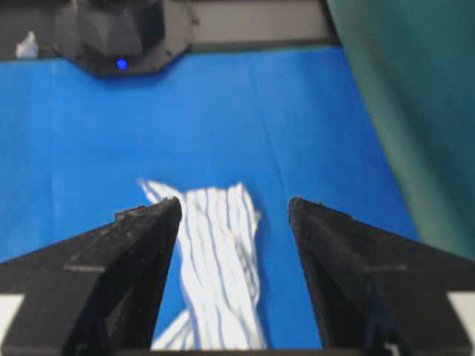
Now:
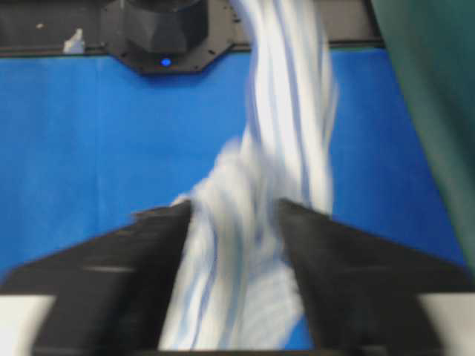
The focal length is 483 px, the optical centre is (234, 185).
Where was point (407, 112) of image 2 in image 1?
[365, 107]
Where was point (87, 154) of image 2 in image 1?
[41, 158]
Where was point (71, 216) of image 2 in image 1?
[25, 222]
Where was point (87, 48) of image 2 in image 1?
[40, 51]
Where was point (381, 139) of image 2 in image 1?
[340, 135]
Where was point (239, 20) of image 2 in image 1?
[197, 21]
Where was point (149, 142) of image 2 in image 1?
[106, 144]
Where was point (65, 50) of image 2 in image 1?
[17, 54]
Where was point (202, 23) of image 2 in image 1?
[157, 23]
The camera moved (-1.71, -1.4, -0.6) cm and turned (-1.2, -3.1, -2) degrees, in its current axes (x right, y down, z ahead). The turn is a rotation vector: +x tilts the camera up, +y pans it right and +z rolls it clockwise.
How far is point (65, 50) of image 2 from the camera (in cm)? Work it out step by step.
Match in image 1: (17, 54)
Lens distortion: small
Without the rotation = (17, 54) rotated by (1.2, 3.1, 2) degrees = (51, 39)
Shift in x = 51 - 65 = -14 px
Pixels from centre = 51 - 234 = -183 px
Depth = (focal length · move right - pixels from centre · move ahead) / shift = (483 · (-1.71) - (-183) · (-0.6)) / (-14) = (-825.93 - 109.8) / (-14) = -935.73 / (-14) = 66.8 cm
